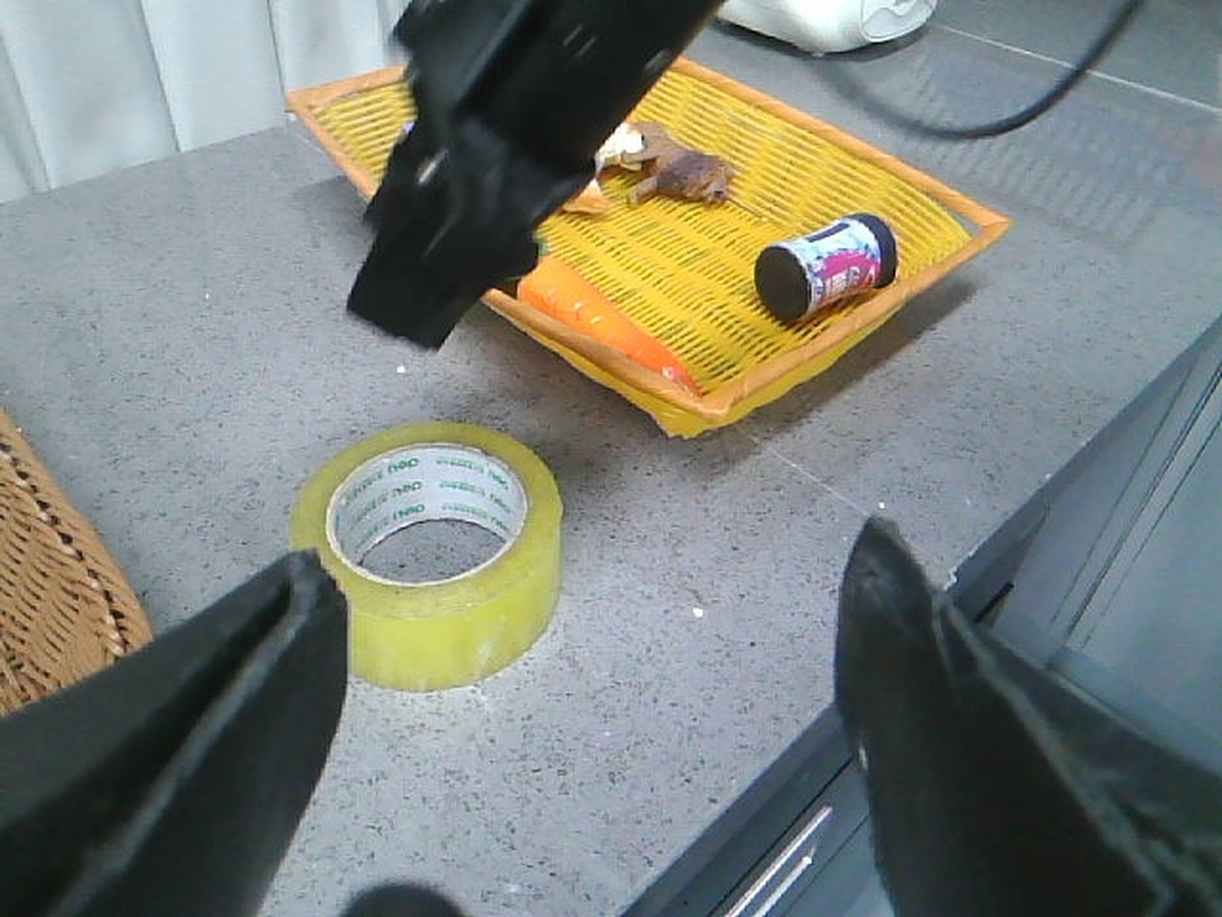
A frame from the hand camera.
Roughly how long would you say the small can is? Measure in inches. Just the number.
3.5

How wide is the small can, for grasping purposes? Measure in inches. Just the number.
1.7

